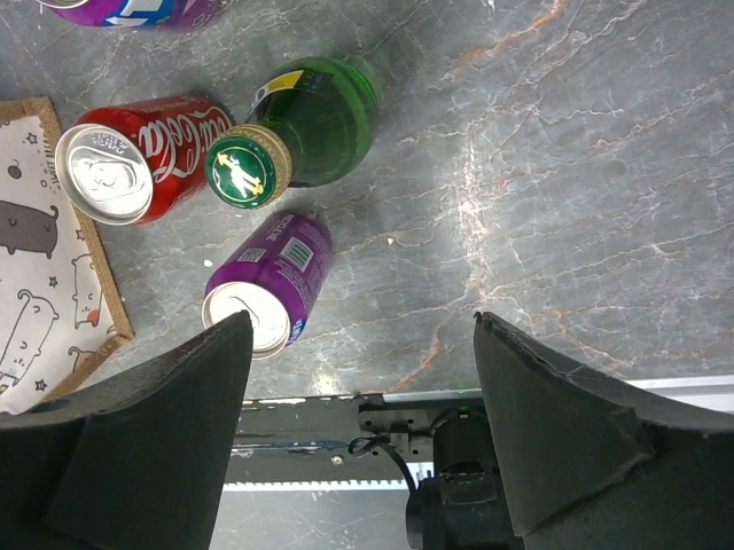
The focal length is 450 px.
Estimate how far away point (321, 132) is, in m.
0.19
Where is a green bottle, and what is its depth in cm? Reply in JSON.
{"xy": [299, 138], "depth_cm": 17.6}
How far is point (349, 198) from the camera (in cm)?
34.4
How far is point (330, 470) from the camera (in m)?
0.47
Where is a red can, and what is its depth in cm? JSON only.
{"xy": [127, 172], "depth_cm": 23.2}
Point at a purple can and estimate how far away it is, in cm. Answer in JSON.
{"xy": [265, 292], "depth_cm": 25.4}
